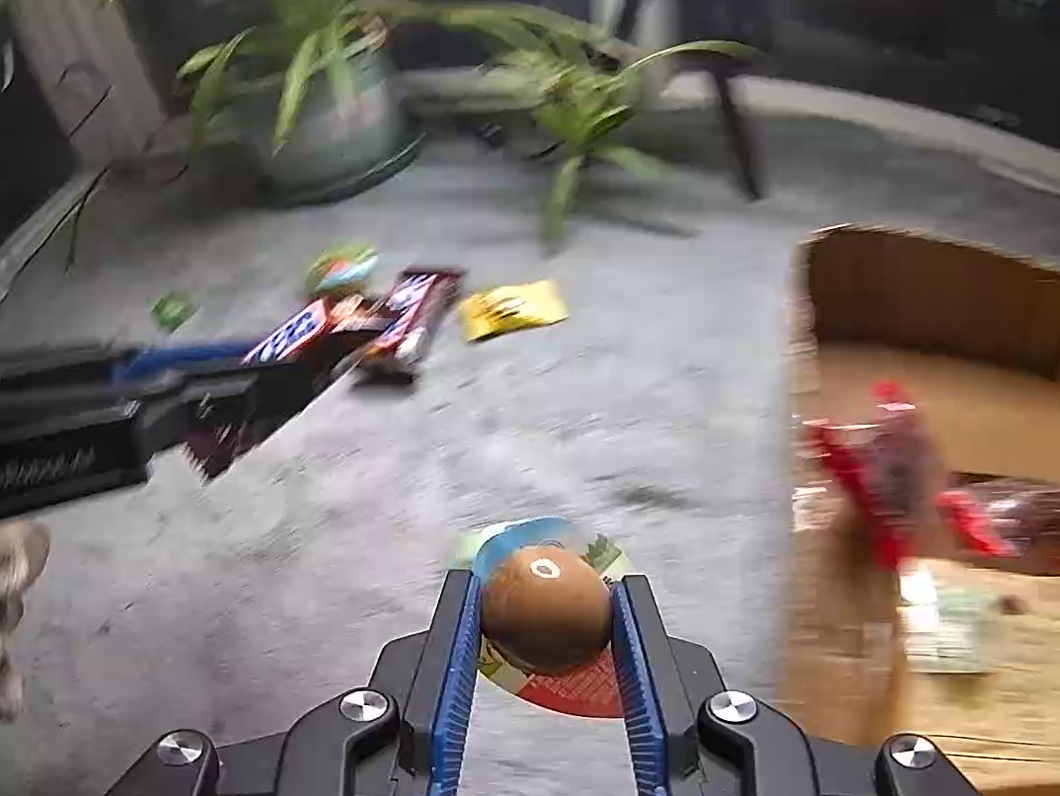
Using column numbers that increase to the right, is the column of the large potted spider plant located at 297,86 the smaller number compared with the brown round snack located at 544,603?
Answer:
yes
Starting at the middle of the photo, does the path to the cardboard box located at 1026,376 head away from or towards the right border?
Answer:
towards
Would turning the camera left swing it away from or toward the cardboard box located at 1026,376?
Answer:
away from
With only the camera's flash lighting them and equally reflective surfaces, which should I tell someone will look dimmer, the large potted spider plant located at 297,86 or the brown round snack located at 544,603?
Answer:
the large potted spider plant
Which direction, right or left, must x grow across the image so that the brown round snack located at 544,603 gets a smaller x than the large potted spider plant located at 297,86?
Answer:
left
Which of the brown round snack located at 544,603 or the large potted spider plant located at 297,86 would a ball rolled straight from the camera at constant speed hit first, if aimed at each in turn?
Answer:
the brown round snack
